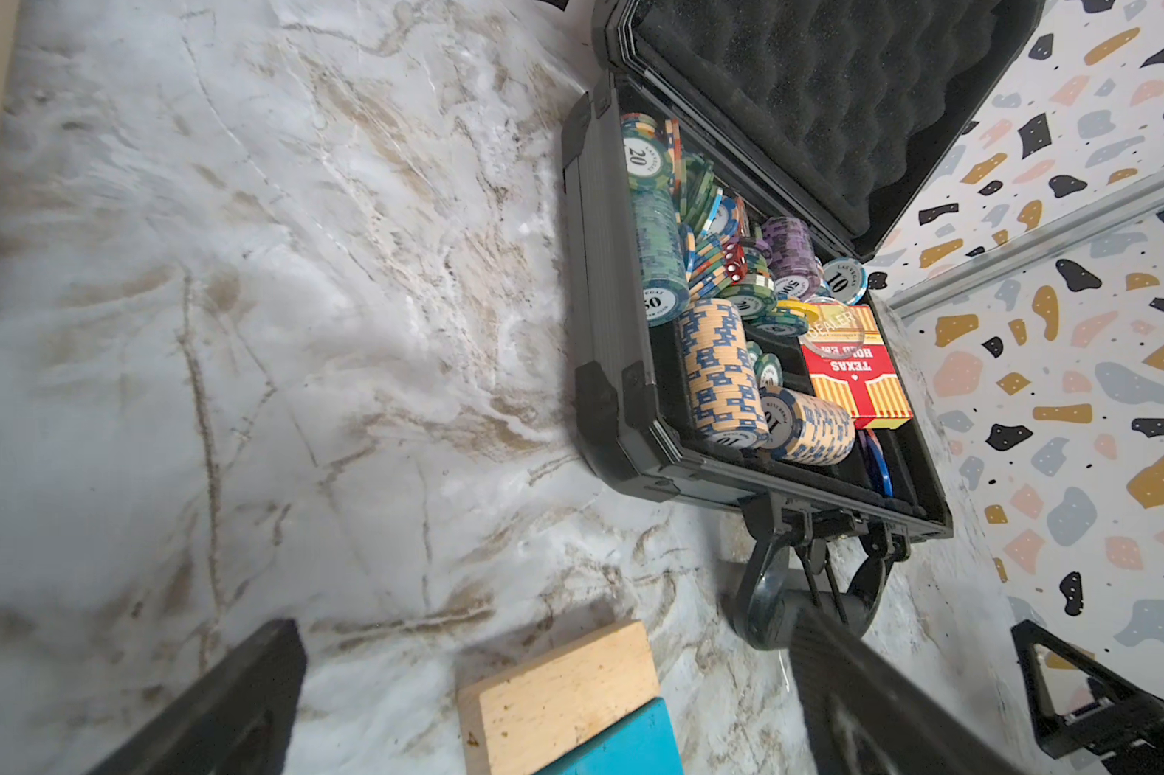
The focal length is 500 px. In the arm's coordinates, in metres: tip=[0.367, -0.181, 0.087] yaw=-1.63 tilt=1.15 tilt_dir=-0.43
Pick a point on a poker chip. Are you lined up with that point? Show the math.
Poker chip: at (721, 364)
Where the gripper would land if lowered straight down: (387, 657)
Offset right in the image ≈ 0.131 m
Offset up in the image ≈ 0.119 m
Image right, in the arm's axes = (cos(yaw), sin(yaw)) = (cos(-1.63), sin(-1.63)) = (-0.059, -0.998)
Image up, in the arm's axes = (-sin(yaw), cos(yaw)) = (0.998, -0.059)
Move = offset right × image right + offset up × image up = 0.131 × (-0.059, -0.998) + 0.119 × (0.998, -0.059) = (0.111, -0.138) m
Target = tip + move = (0.367, -0.181) + (0.111, -0.138) = (0.478, -0.319) m
Distance to move = √(0.111² + (-0.138)²) = 0.177 m
Lined up (within 0.02 m)? 0.177 ≥ 0.02, so no
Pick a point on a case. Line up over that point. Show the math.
Case: at (804, 505)
Where the gripper would land if lowered straight down: (387, 657)
Offset right in the image ≈ 0.182 m
Offset up in the image ≈ 0.063 m
Image right, in the arm's axes = (cos(yaw), sin(yaw)) = (cos(-1.63), sin(-1.63)) = (-0.059, -0.998)
Image up, in the arm's axes = (-sin(yaw), cos(yaw)) = (0.998, -0.059)
Move = offset right × image right + offset up × image up = 0.182 × (-0.059, -0.998) + 0.063 × (0.998, -0.059) = (0.052, -0.185) m
Target = tip + move = (0.367, -0.181) + (0.052, -0.185) = (0.419, -0.366) m
Distance to move = √(0.052² + (-0.185)²) = 0.192 m
Lined up before moving (within 0.02 m)? 0.192 ≥ 0.02, so no
